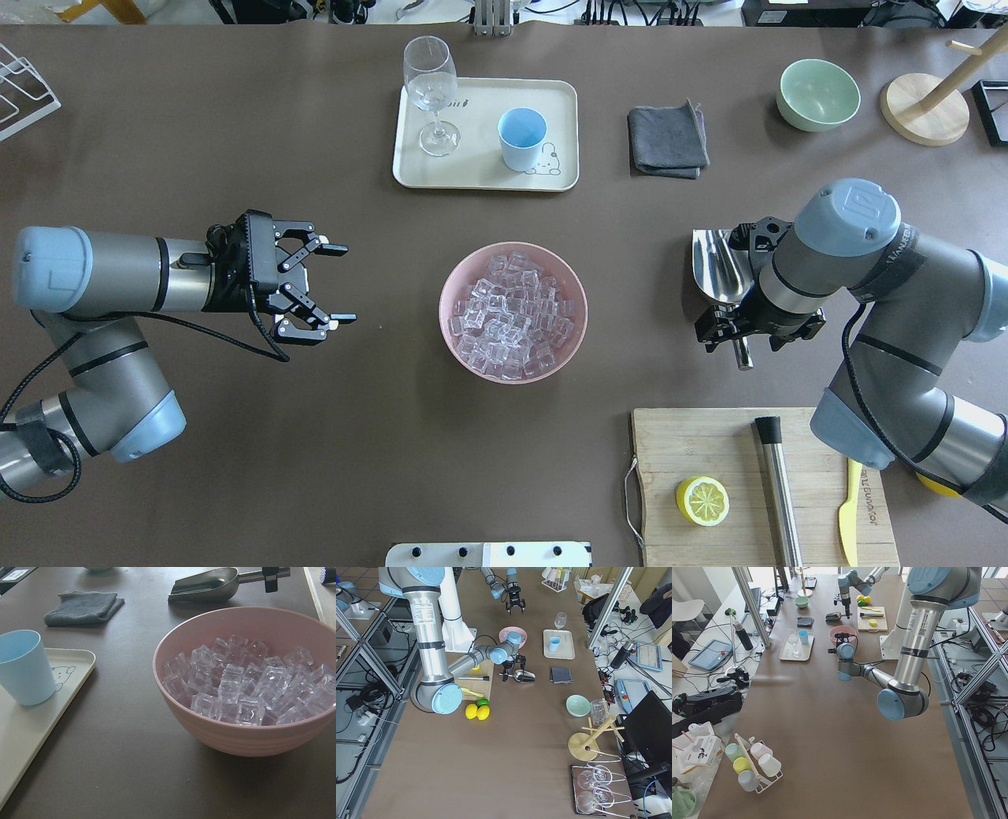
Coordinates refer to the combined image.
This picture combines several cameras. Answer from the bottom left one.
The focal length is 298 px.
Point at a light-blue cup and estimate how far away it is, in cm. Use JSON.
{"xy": [18, 665], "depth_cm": 36.4}
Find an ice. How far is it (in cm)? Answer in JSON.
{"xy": [252, 687], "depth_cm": 30.9}
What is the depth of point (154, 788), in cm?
31.0
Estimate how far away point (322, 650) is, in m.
0.33
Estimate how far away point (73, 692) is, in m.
0.42
